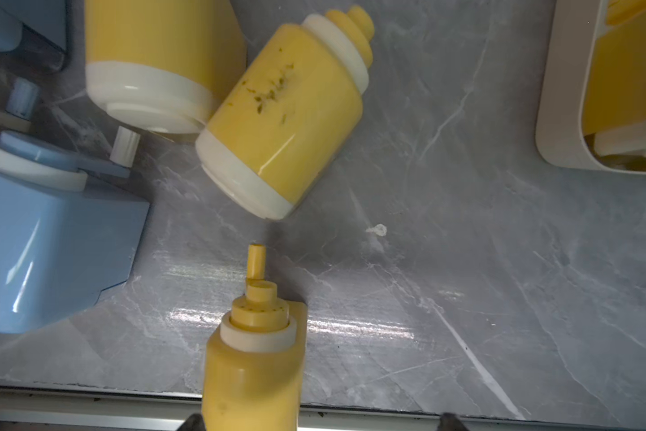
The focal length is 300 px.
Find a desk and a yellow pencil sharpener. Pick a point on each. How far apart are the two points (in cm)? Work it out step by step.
Desk: pixel (506, 275), depth ≈ 21.1 cm
Yellow pencil sharpener: pixel (250, 397), depth ≈ 12.6 cm
Offset across the image ≈ 16.4 cm
Depth offset = 21.1 - 12.6 = 8.5 cm
Straight-line distance = sqrt(offset across the image^2 + depth offset^2) = sqrt(16.4^2 + 8.5^2) = 18.5 cm
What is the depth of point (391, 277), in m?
0.209
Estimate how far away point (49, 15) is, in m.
0.167
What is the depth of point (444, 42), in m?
0.188
